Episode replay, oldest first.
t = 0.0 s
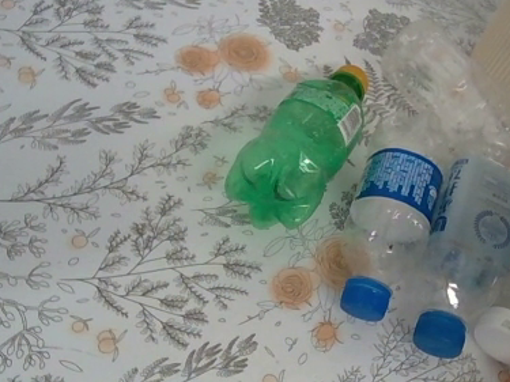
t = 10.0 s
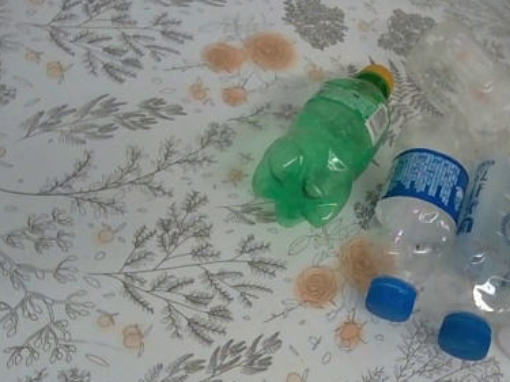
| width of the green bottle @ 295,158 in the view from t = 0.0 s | 5.7 cm |
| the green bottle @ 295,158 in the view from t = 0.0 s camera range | 32.9 cm |
